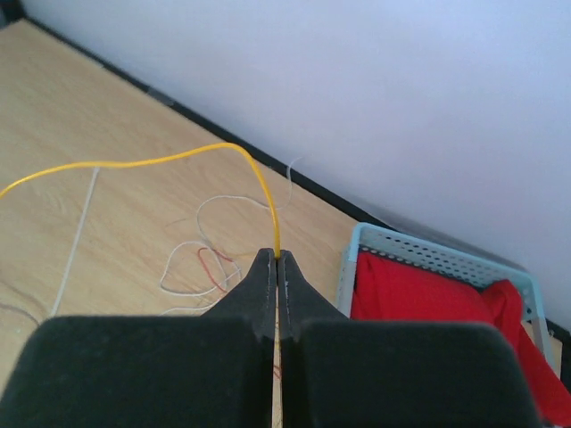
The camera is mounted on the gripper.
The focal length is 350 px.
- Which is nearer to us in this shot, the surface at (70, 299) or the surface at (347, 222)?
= surface at (70, 299)
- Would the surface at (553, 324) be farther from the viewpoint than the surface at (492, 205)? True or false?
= True.
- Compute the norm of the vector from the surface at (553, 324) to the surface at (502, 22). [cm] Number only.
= 54.0
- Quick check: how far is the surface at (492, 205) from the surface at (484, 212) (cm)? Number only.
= 2.0
